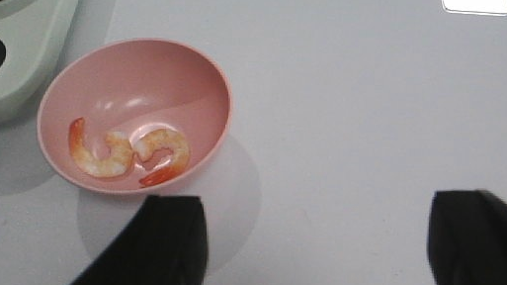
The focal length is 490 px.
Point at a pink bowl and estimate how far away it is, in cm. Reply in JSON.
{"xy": [134, 88], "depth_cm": 40.1}
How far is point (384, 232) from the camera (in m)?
0.381
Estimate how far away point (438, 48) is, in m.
0.493
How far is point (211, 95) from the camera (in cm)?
39.2
